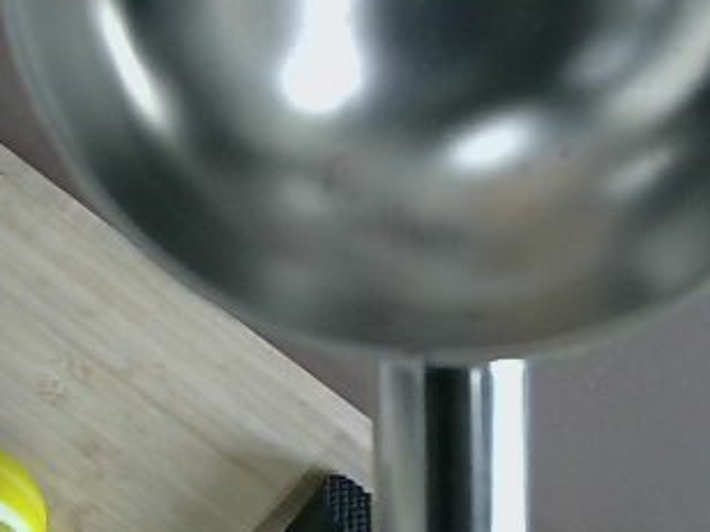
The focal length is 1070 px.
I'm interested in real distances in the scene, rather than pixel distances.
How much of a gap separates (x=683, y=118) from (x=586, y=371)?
0.290 m

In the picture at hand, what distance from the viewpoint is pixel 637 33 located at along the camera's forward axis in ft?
0.370

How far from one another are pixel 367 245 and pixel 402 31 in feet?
0.077

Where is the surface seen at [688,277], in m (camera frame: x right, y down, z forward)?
(0.036, 0.001, 0.116)

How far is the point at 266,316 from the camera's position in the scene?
0.346 feet

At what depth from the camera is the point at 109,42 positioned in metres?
0.111

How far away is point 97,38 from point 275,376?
10.77 inches

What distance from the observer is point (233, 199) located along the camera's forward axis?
10.9cm

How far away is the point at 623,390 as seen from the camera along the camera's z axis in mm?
397

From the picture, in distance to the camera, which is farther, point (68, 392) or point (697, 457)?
point (697, 457)

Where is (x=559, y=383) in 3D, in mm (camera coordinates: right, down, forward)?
(75, 43, 396)

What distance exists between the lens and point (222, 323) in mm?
368

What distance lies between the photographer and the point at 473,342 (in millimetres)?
101

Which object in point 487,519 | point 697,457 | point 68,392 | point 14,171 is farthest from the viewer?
point 697,457

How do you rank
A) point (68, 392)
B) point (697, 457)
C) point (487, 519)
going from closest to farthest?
1. point (487, 519)
2. point (68, 392)
3. point (697, 457)

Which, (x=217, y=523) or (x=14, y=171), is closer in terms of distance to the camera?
(x=14, y=171)

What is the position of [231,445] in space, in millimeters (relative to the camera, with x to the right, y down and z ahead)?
(-45, 65, 388)

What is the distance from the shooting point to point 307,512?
386mm

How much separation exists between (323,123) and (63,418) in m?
0.298

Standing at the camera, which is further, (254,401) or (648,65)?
(254,401)

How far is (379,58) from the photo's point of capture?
11.1cm

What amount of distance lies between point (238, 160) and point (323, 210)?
0.42 inches
